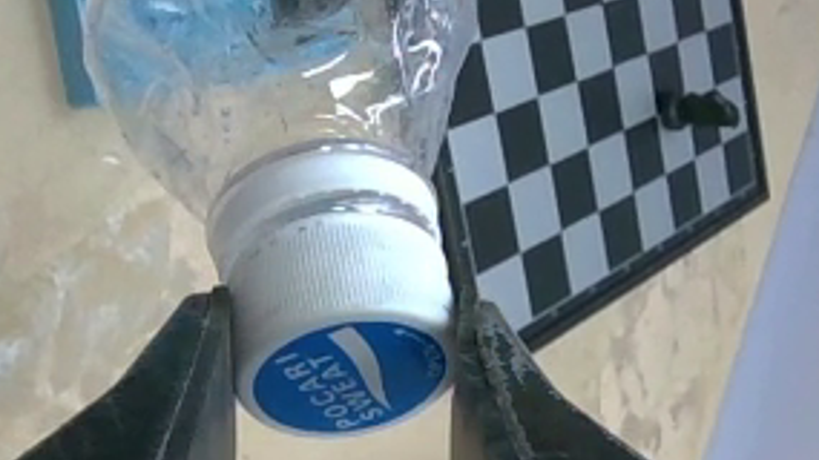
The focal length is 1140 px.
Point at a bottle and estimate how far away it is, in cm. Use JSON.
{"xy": [280, 12], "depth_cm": 16.3}
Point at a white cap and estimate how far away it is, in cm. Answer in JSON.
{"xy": [323, 237], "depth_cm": 14.2}
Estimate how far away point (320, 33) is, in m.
0.162
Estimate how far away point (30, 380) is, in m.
0.398
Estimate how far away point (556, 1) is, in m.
0.580
